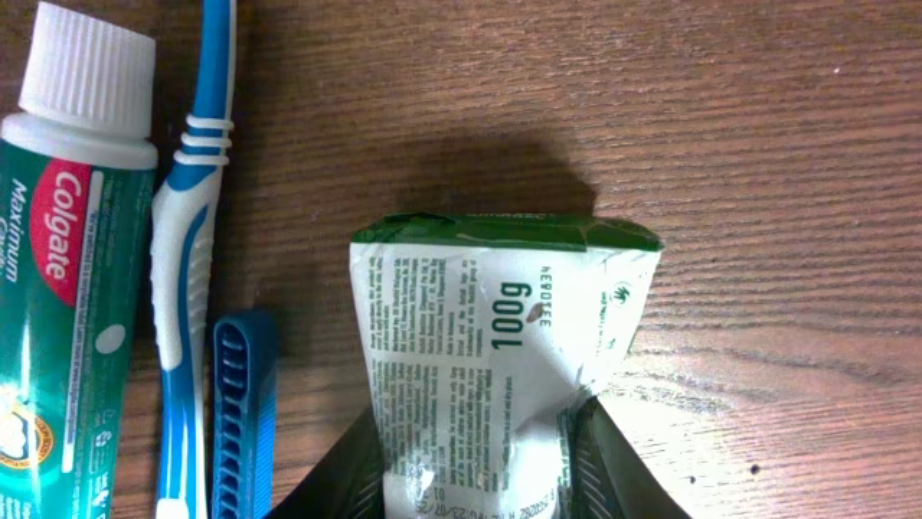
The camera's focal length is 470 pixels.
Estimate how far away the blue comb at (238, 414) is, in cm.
9.4
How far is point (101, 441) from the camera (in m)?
0.096
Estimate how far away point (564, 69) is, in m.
0.102
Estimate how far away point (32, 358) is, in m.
0.084
